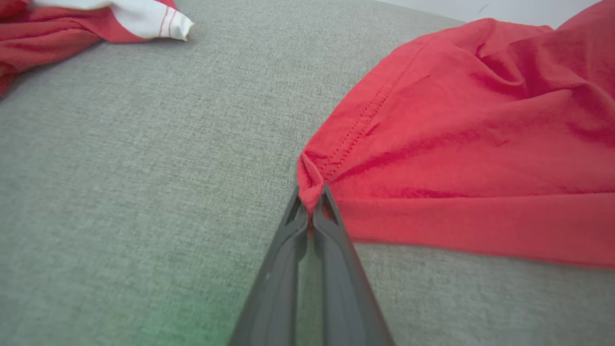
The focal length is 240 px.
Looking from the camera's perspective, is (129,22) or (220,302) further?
(129,22)

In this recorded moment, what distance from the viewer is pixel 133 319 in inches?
3.02

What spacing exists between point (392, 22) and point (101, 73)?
0.775ft

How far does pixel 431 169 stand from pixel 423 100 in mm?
49

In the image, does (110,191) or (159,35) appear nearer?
(110,191)

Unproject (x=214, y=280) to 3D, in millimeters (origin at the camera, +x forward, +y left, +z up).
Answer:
(84, 34, -35)

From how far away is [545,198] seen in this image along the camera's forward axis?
10.7 centimetres

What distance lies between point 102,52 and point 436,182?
0.209m

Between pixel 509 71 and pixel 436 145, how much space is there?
0.095 metres

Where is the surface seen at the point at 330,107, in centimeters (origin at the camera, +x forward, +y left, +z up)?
(13.0, -1.3, 4.3)

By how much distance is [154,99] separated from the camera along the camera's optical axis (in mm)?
121

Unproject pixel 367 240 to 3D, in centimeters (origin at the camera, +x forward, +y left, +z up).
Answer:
(9.7, -2.5, -2.3)

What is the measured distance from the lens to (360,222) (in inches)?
3.91

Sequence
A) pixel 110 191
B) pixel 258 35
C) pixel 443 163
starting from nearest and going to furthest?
pixel 110 191, pixel 443 163, pixel 258 35

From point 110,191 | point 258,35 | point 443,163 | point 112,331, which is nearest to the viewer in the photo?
point 112,331

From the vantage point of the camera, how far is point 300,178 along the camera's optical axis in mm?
102

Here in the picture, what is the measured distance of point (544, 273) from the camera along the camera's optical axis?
9.6cm

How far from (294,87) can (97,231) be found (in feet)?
0.382

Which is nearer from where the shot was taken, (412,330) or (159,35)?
(412,330)

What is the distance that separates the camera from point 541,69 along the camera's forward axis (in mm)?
146

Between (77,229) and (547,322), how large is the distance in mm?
189

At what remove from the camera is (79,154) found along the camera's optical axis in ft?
0.333

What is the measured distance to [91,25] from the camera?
0.450 feet
